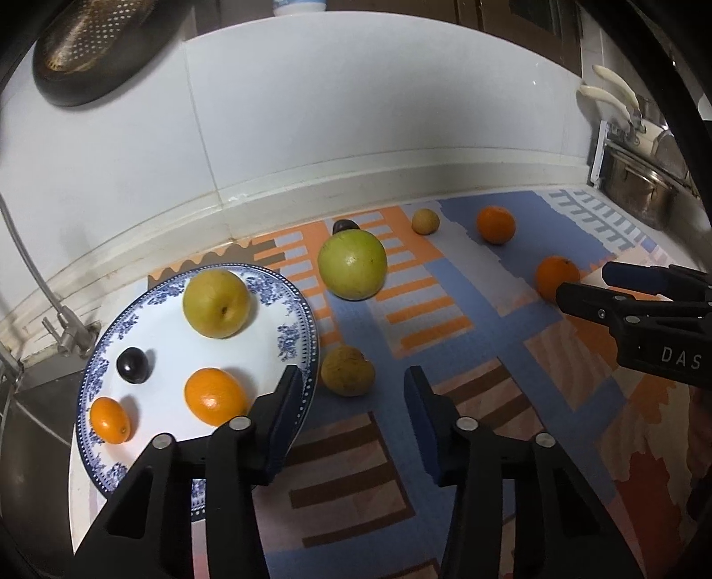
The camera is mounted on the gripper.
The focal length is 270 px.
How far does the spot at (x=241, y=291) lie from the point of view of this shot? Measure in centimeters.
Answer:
The spot at (x=241, y=291) sits about 17.1 cm away.
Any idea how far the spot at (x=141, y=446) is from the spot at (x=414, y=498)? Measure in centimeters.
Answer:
~16.5 cm
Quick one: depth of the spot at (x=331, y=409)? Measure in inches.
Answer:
I'd estimate 5.5 in.
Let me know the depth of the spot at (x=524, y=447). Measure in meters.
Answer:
Looks like 0.064 m.
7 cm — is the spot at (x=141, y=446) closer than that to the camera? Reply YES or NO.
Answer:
NO
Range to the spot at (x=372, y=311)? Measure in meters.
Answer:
Maybe 0.191 m.
